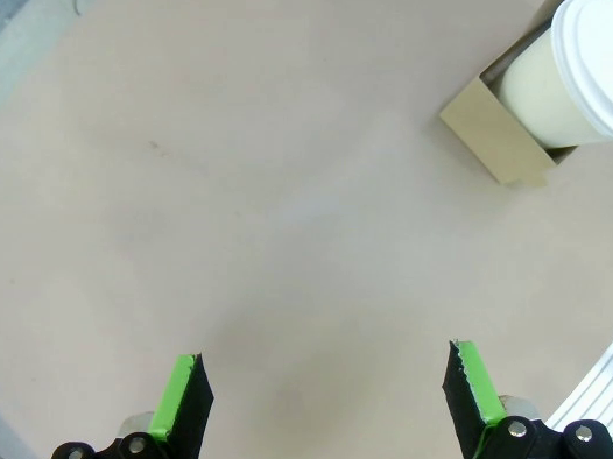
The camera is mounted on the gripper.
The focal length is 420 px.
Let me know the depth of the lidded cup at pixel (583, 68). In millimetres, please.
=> Looks like 171 mm.
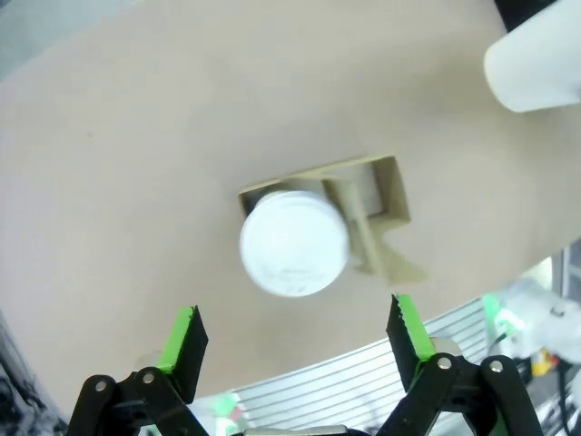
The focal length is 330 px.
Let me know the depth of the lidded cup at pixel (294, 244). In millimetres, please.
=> Looks like 260 mm.
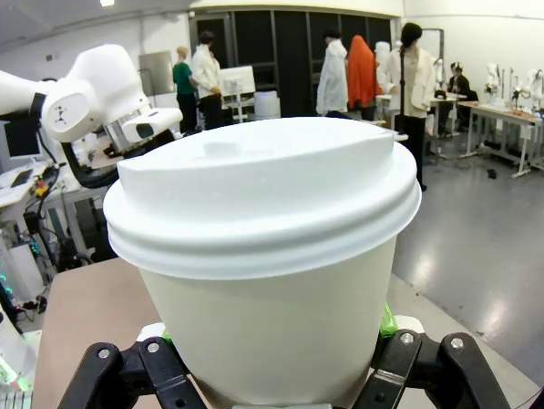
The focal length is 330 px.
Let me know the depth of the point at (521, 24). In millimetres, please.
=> Looks like 4007 mm.
